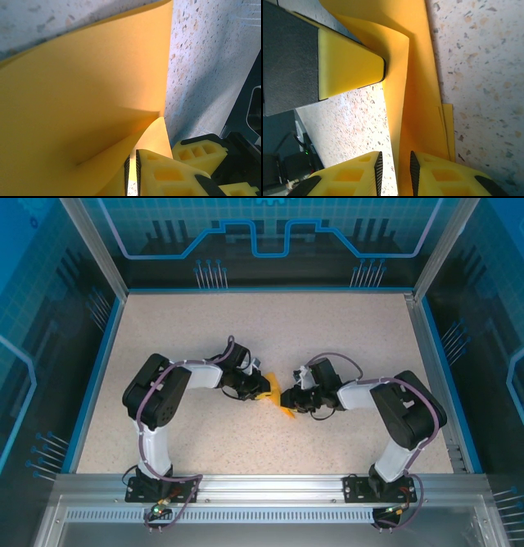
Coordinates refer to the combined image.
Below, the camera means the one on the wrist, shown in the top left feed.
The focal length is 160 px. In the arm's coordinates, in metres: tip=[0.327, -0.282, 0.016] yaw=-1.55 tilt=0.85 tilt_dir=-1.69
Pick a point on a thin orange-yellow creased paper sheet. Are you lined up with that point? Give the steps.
Thin orange-yellow creased paper sheet: pixel (81, 102)
Going straight down, the gripper lands at: (130, 154)
Error right in the image ~ -0.021 m
Error up in the image ~ 0.047 m
Image right, in the arm's axes = (cos(yaw), sin(yaw)) = (cos(-1.55), sin(-1.55)) = (0.021, -1.000)
Image up, in the arm's axes = (-sin(yaw), cos(yaw)) = (1.000, 0.021)
Move = error right * image right + error up * image up = -0.021 * (0.021, -1.000) + 0.047 * (1.000, 0.021) = (0.047, 0.022) m
Goal = tip + move = (0.327, -0.282) + (0.047, 0.022) = (0.374, -0.260) m
Length of the move = sqrt(0.047**2 + 0.022**2) = 0.052 m
Lined up (within 0.02 m)? 0.052 >= 0.02, so no
